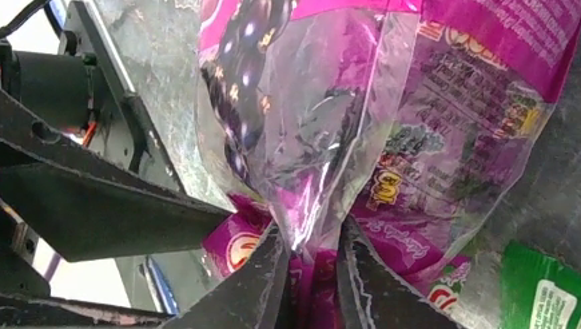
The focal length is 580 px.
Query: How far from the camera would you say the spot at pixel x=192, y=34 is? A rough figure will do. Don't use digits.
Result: Thirty-six centimetres
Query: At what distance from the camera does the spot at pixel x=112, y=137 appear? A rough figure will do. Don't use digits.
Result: Forty-four centimetres
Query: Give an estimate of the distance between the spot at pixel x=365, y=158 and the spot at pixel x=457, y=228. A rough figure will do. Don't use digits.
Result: Four centimetres
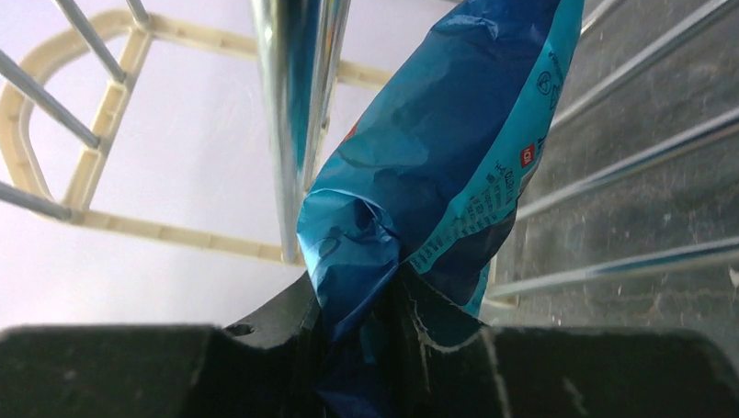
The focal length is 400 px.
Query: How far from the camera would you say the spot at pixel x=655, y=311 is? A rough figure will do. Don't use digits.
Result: Twenty centimetres
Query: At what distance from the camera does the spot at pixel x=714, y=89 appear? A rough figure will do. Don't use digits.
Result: Nineteen centimetres
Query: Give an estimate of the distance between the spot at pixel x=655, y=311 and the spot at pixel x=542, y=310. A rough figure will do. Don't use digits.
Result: Ten centimetres
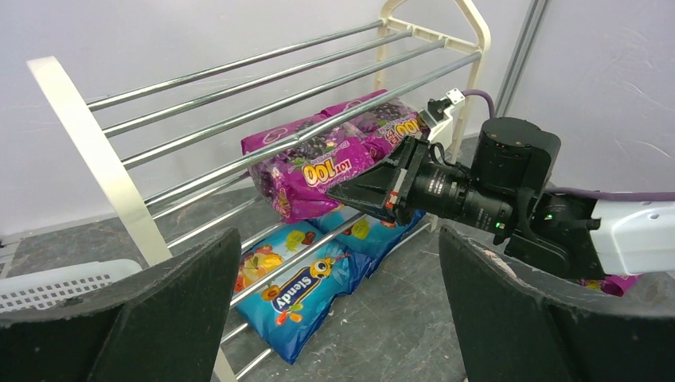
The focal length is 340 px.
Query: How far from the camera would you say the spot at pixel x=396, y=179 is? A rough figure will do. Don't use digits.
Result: Thirty-eight centimetres
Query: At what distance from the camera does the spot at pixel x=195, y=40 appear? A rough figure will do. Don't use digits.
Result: Fifty-eight centimetres
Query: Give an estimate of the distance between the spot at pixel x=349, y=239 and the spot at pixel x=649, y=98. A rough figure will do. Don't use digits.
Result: Sixty centimetres
